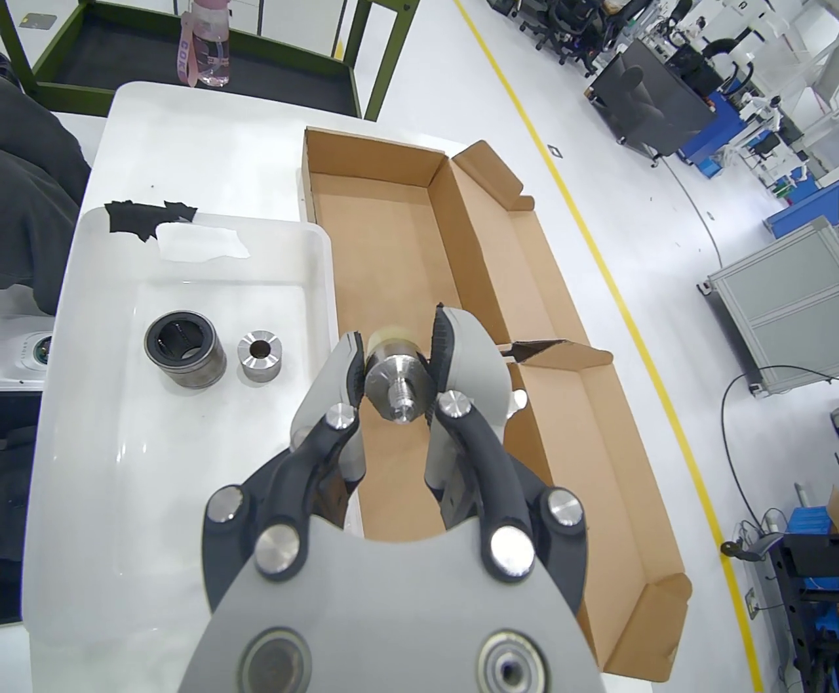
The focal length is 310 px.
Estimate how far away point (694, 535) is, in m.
1.307
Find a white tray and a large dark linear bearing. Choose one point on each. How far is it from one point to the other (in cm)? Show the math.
White tray: at (132, 453), depth ≈ 26.4 cm
Large dark linear bearing: at (181, 342), depth ≈ 28.8 cm
Difference across the image ≈ 10.2 cm
Depth difference = 28.8 − 26.4 = 2.4 cm
Total distance = √(difference across the image² + depth difference²) = √(10.2² + 2.4²) = 10.5 cm
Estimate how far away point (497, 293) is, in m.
0.406
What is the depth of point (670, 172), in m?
3.304
